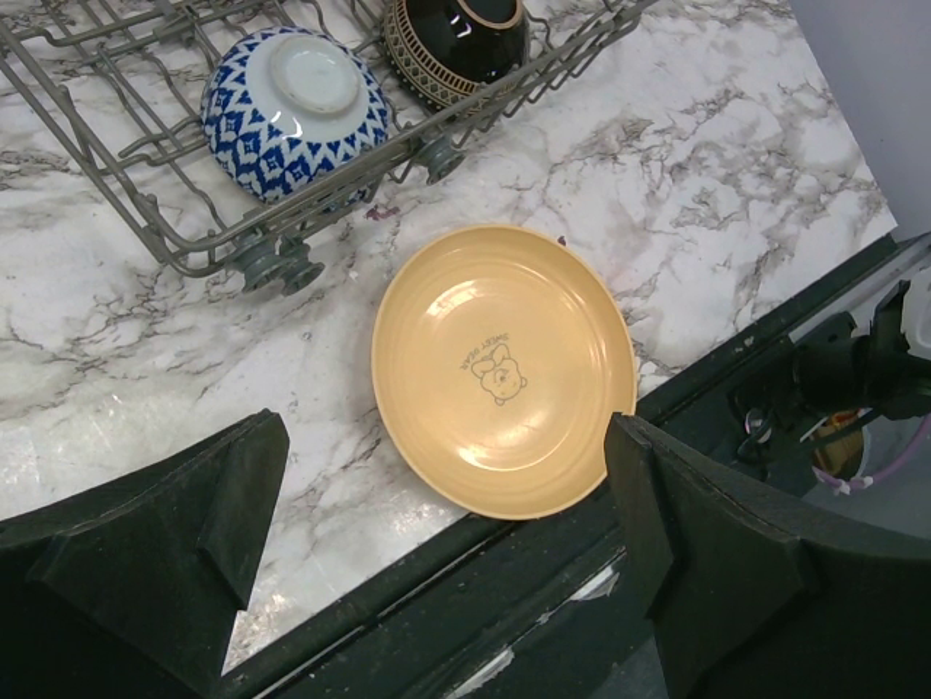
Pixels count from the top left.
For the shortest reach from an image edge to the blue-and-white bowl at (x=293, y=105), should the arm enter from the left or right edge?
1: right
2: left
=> 2
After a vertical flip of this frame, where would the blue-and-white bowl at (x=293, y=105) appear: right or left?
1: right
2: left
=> 2
